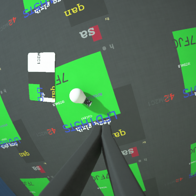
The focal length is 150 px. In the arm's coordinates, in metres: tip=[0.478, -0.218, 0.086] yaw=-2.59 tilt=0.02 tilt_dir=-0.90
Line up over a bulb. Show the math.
Bulb: at (79, 97)
Spot straight below the gripper: (107, 96)
Gap right in the image ≈ -0.043 m
Gap up in the image ≈ 0.005 m
Image right, in the arm's axes = (cos(yaw), sin(yaw)) = (cos(-2.59), sin(-2.59)) = (-0.852, -0.524)
Image up, in the arm's axes = (-sin(yaw), cos(yaw)) = (0.524, -0.852)
Move = gap right * image right + gap up * image up = -0.043 * (-0.852, -0.524) + 0.005 * (0.524, -0.852) = (0.039, 0.018) m
Target = tip + move = (0.478, -0.218) + (0.039, 0.018) = (0.517, -0.200) m
Length of the move = sqrt(0.039^2 + 0.018^2) = 0.043 m
Lined up already (within 0.02 m)? 0.043 >= 0.02, so no
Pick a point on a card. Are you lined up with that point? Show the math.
Card: at (41, 76)
Spot straight below the gripper: (107, 96)
Gap right in the image ≈ -0.115 m
Gap up in the image ≈ 0.035 m
Image right, in the arm's axes = (cos(yaw), sin(yaw)) = (cos(-2.59), sin(-2.59)) = (-0.852, -0.524)
Image up, in the arm's axes = (-sin(yaw), cos(yaw)) = (0.524, -0.852)
Move = gap right * image right + gap up * image up = -0.115 * (-0.852, -0.524) + 0.035 * (0.524, -0.852) = (0.116, 0.030) m
Target = tip + move = (0.478, -0.218) + (0.116, 0.030) = (0.594, -0.188) m
Length of the move = sqrt(0.116^2 + 0.030^2) = 0.120 m
Lined up (within 0.02 m)? 0.120 >= 0.02, so no
